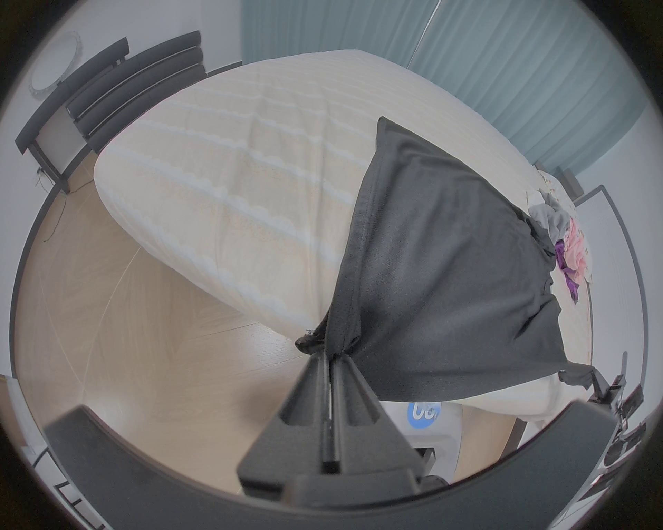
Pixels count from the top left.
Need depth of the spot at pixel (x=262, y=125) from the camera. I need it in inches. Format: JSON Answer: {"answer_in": 8.8}
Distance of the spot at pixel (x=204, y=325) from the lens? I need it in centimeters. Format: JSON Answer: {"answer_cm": 48.3}
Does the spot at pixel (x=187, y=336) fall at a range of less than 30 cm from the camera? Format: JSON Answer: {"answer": false}
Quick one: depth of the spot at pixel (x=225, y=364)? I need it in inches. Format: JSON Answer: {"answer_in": 18.2}
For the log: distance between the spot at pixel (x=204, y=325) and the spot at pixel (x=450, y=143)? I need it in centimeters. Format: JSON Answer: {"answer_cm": 86.8}
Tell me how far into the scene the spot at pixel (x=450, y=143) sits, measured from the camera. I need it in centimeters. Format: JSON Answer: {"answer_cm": 33.8}
